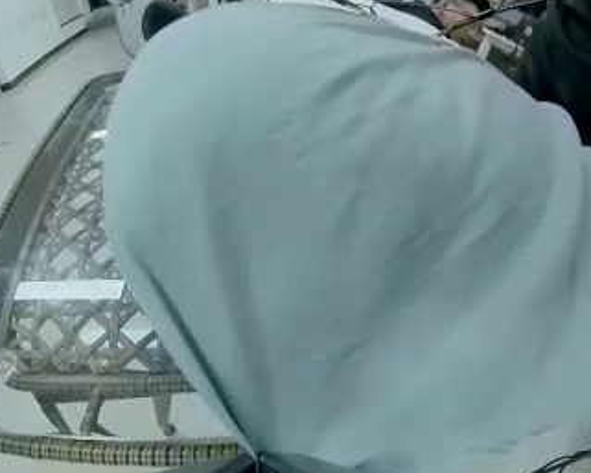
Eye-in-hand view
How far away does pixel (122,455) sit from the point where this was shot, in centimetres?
11.7
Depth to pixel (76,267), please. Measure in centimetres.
21.1
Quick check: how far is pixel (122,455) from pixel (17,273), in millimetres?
213
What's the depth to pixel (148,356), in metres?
0.173
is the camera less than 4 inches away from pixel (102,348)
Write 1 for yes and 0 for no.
0
